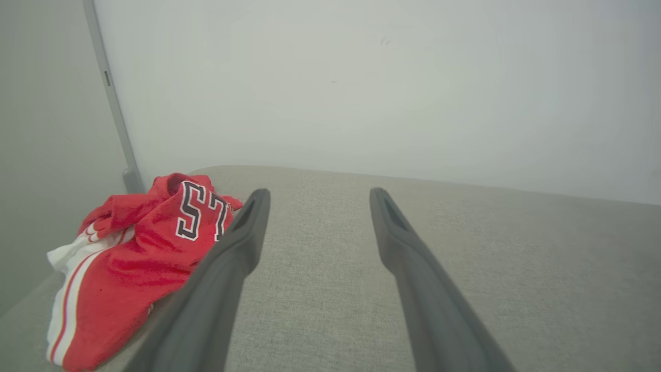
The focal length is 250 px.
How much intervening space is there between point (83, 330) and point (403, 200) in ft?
1.301

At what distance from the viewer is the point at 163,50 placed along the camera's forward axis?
61.7cm

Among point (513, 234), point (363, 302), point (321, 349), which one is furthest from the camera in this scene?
point (513, 234)

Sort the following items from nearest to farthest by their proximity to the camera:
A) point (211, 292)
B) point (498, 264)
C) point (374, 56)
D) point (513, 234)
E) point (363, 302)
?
point (211, 292)
point (363, 302)
point (498, 264)
point (513, 234)
point (374, 56)

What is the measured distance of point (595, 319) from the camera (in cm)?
22.8

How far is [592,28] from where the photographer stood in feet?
1.604

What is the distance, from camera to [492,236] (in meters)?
0.335

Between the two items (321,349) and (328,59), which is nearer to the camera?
(321,349)

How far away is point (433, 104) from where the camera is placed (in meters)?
0.596

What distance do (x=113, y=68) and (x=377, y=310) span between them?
0.858m

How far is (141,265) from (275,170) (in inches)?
12.22

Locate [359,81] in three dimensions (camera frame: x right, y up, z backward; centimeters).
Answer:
(7.3, 22.7, -59.5)

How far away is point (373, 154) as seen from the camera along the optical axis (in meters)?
0.666

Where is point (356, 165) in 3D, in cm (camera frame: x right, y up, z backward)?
(7.6, 3.3, -68.4)

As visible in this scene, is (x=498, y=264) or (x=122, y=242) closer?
(x=122, y=242)

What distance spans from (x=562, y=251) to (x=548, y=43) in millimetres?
463

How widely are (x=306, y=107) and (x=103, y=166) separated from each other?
58.3 cm

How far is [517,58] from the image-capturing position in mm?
534

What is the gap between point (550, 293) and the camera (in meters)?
0.254

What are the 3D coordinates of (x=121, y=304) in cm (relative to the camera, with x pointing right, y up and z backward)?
(-17.1, -10.5, -20.1)

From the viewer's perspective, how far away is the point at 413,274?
67 millimetres

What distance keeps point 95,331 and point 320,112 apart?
1.826ft

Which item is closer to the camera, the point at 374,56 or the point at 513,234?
the point at 513,234
